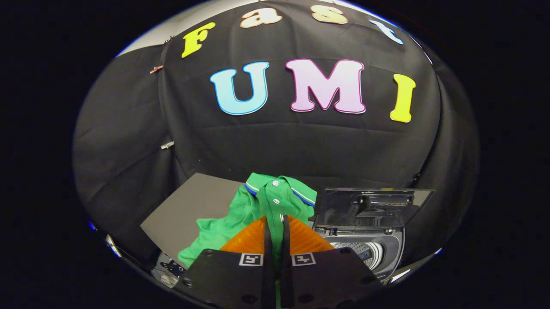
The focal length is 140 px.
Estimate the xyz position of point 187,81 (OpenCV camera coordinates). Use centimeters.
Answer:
(-56.8, -53.6, 58.3)

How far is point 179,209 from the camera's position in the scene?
0.377 metres

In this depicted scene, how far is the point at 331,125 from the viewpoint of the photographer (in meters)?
0.643

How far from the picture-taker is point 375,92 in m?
0.487

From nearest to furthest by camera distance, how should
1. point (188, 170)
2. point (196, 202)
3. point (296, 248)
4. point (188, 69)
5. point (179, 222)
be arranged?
point (296, 248)
point (179, 222)
point (196, 202)
point (188, 69)
point (188, 170)

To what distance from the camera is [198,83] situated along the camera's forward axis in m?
0.592

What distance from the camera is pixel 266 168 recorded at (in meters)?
0.870

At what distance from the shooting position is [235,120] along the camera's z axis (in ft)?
2.339

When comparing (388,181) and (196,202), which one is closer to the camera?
(196,202)

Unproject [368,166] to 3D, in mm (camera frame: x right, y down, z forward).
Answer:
(553, 74, 725)

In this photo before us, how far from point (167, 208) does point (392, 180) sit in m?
1.336

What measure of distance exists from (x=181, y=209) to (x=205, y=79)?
0.755 meters

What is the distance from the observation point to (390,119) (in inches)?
21.25

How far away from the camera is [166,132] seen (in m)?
0.771

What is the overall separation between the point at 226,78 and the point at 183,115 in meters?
0.432

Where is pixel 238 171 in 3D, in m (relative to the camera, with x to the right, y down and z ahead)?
(-0.285, 0.125, 0.935)

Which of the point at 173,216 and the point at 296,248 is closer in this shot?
the point at 296,248

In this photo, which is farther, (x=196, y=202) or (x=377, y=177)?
(x=377, y=177)

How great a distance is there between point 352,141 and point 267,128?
0.461m

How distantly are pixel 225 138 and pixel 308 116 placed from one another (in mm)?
502

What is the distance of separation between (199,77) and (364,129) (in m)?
0.982

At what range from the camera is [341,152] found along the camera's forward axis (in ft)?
2.346

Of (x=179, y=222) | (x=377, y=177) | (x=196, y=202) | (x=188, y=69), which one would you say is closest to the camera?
(x=179, y=222)
